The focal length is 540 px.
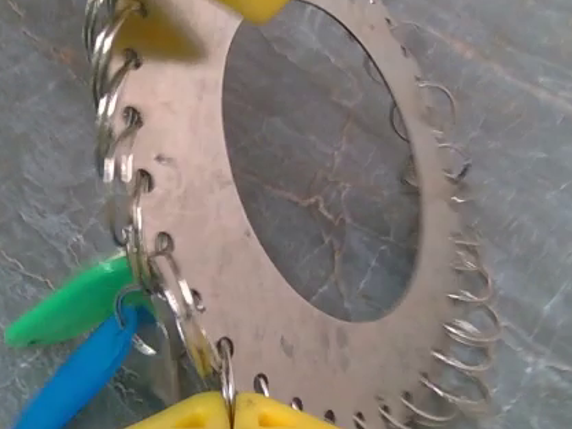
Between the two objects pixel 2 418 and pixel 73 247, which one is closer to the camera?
pixel 2 418

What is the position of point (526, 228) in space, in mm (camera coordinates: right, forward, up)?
(93, 217, -5)

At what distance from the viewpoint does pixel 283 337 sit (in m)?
0.113

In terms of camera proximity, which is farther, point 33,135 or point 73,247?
point 33,135

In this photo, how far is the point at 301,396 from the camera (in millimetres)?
114

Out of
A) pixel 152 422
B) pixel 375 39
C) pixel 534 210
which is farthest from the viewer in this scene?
pixel 534 210

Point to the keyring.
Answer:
(340, 340)

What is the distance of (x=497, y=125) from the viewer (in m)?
0.261

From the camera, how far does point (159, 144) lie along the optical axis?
0.324ft

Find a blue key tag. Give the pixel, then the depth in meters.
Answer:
(65, 396), 0.109 meters

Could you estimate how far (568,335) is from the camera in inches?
7.31

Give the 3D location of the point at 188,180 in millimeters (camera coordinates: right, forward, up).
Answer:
(-19, 102, 7)

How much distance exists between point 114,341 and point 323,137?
137 millimetres

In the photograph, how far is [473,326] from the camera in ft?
0.585

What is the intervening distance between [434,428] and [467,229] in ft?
0.256

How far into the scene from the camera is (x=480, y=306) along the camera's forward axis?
7.29 inches

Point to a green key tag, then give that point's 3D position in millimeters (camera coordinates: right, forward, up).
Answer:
(65, 306), at (-51, 118, -21)

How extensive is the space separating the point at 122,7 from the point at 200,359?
0.067m

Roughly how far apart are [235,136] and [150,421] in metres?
0.148

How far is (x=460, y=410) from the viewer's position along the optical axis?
15.7 centimetres
